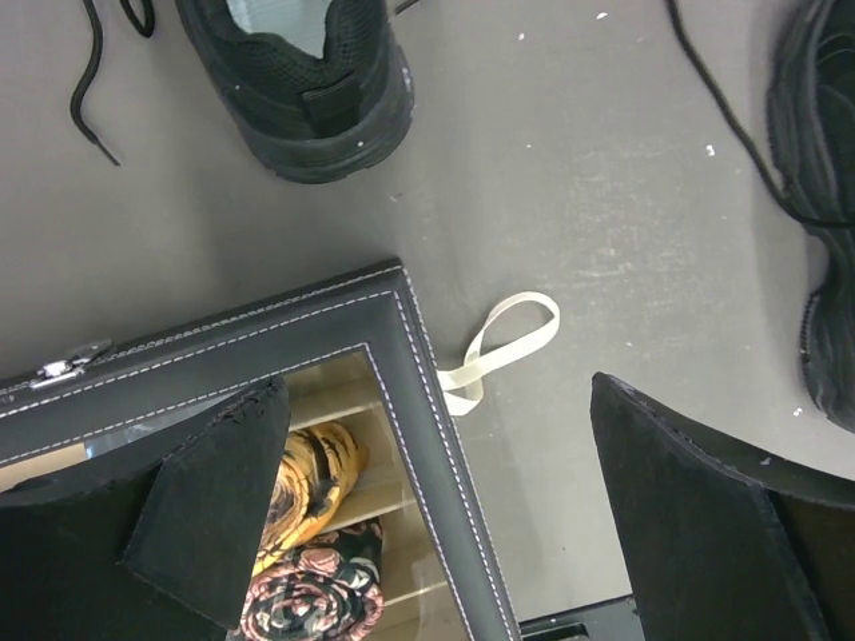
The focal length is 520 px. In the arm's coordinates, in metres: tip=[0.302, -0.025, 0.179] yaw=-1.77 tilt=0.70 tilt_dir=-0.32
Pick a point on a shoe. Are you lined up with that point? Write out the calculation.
Shoe: pixel (310, 74)
Spot straight below the gripper: (420, 330)
Gap right in the image ≈ -0.038 m
Gap up in the image ≈ 0.096 m
Image right, in the arm's axes = (cos(yaw), sin(yaw)) = (cos(-1.77), sin(-1.77)) = (-0.198, -0.980)
Image up, in the arm's axes = (-sin(yaw), cos(yaw)) = (0.980, -0.198)
Move = gap right * image right + gap up * image up = -0.038 * (-0.198, -0.980) + 0.096 * (0.980, -0.198) = (0.102, 0.018) m
Goal = tip + move = (0.302, -0.025) + (0.102, 0.018) = (0.404, -0.007) m
Distance to move = sqrt(0.102^2 + 0.018^2) = 0.104 m
Lined up (within 0.02 m)? 0.104 >= 0.02, so no
